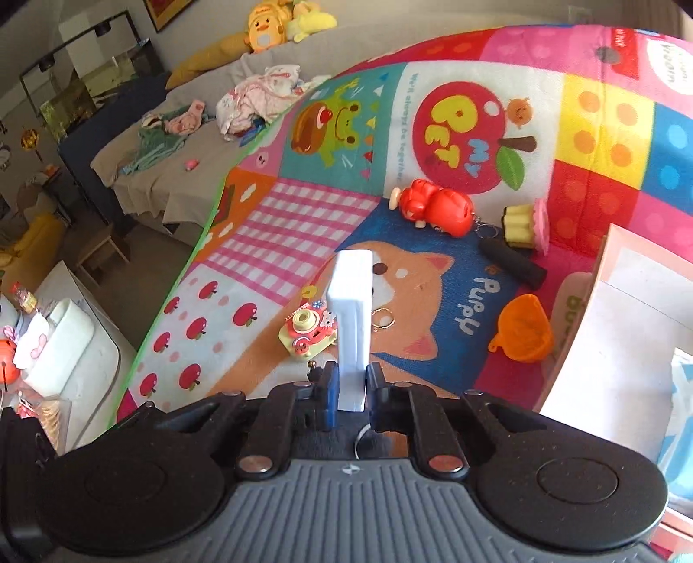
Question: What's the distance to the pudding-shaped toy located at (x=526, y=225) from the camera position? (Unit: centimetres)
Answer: 26.7

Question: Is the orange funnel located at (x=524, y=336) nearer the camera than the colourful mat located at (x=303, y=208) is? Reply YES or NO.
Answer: YES

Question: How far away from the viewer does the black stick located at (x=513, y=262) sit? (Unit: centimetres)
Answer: 27.4

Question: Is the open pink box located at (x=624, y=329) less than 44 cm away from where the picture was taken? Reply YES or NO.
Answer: YES

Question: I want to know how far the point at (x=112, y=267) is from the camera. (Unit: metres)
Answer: 1.675

